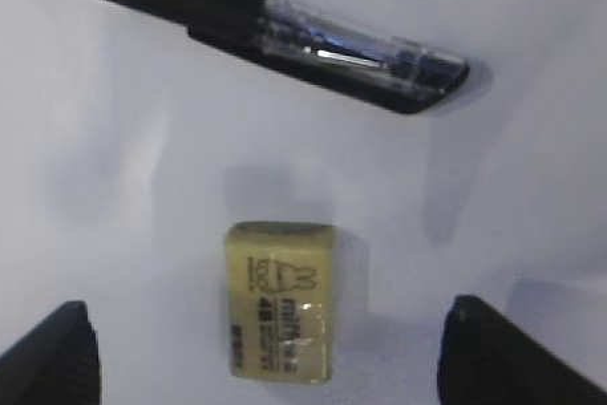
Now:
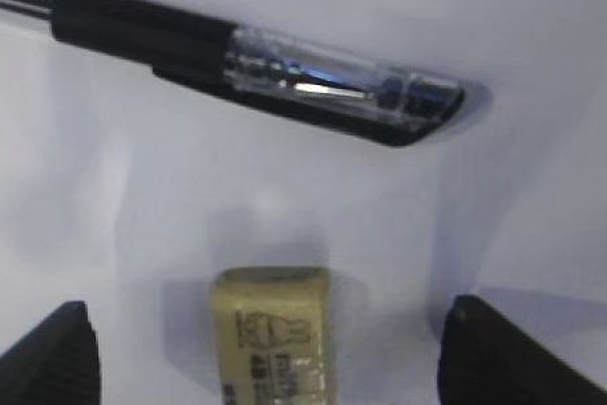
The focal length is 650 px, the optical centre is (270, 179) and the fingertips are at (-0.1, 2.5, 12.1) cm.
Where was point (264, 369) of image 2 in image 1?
[271, 312]
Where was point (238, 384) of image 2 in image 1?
[245, 325]
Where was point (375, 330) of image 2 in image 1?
[373, 285]
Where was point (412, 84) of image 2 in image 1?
[423, 57]
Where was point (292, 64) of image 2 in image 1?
[317, 33]
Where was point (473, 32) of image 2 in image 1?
[480, 15]
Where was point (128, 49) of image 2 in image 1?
[167, 10]
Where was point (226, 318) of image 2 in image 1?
[239, 262]
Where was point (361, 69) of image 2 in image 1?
[378, 41]
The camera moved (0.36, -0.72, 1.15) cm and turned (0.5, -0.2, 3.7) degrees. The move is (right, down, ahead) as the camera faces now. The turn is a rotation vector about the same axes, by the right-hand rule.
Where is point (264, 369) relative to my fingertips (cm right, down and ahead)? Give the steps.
Match in image 1: (271, 312)
Lens distortion: small
Corrected for the turn = (271, 312) rotated by (-0.5, 0.2, -3.7) degrees = (282, 318)
Disparity in y = 318 - 369 = -51 px
Pixels from centre = 318 - 179 = 139 px
Depth = (focal length * move down - pixels from centre * move ahead) / disparity = (650 * (-0.72) - 139 * 1.15) / (-51) = (-468 - 159.85) / (-51) = -627.85 / (-51) = 12.3 cm
Right of the camera = (x - centre x) * depth / focal length = (264 - 270) * 12.3 / 650 = -0.1 cm
Down from the camera = (y - centre y) * depth / focal length = (369 - 179) * 12.3 / 650 = 3.6 cm
Offset = (right, down, depth) - fingertips = (-0.1, 3.6, 12.3) - (-0.1, 2.5, 12.1) = (0.0, 1.1, 0.2) cm
Between the fingers? maybe
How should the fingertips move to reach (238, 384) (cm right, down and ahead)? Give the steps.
Match in image 1: (245, 325)
Lens distortion: small
Corrected for the turn = (245, 325) rotated by (-0.5, 0.2, -3.7) degrees = (257, 332)
Disparity in y = 332 - 384 = -52 px
Pixels from centre = 332 - 179 = 153 px
Depth = (focal length * move down - pixels from centre * move ahead) / disparity = (650 * (-0.72) - 153 * 1.15) / (-52) = (-468 - 175.95) / (-52) = -643.95 / (-52) = 12.4 cm
Right of the camera = (x - centre x) * depth / focal length = (238 - 270) * 12.4 / 650 = -0.6 cm
Down from the camera = (y - centre y) * depth / focal length = (384 - 179) * 12.4 / 650 = 3.9 cm
Offset = (right, down, depth) - fingertips = (-0.6, 3.9, 12.4) - (-0.1, 2.5, 12.1) = (-0.5, 1.4, 0.3) cm
Between the fingers? maybe
